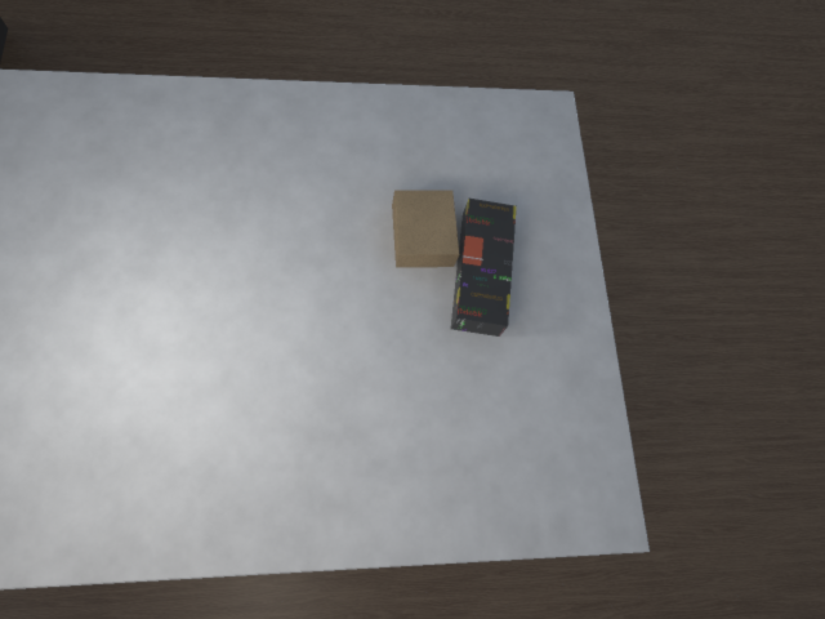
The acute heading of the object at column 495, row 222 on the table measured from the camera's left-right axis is 83 deg.
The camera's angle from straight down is 21 deg.
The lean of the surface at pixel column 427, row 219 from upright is 90 deg.
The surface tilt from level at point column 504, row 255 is 0 deg.
